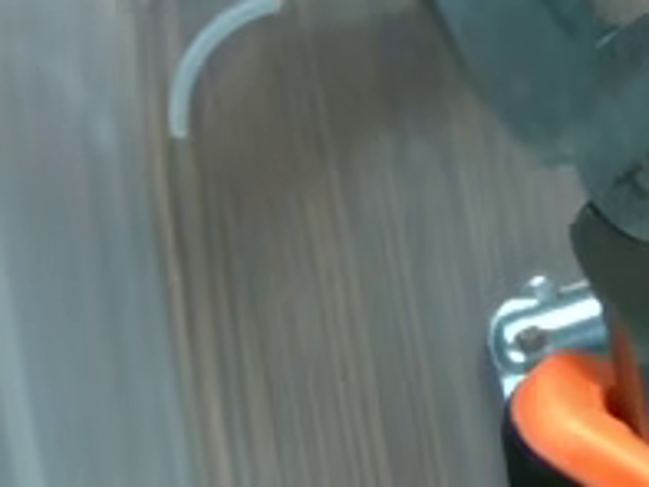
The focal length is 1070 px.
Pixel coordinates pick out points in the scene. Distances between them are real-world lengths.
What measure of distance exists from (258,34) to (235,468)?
0.096 meters

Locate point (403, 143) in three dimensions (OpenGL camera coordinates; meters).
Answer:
(0.019, 0.023, -0.247)

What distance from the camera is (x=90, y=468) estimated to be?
245 mm

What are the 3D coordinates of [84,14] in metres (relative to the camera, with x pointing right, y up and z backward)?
(-0.049, 0.049, -0.254)

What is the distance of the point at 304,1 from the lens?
0.824 feet

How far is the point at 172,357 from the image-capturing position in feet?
0.807

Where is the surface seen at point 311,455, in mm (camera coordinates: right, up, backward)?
(-2, -47, -242)

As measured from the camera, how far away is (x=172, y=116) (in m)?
0.251

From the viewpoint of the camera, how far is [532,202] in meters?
0.243

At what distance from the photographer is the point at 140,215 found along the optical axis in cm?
24.9

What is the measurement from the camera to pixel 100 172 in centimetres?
25.1

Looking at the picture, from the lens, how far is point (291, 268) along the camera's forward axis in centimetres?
24.6

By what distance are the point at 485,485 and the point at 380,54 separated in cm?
10.0

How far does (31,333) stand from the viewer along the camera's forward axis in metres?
0.248

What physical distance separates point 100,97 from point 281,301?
0.192 feet
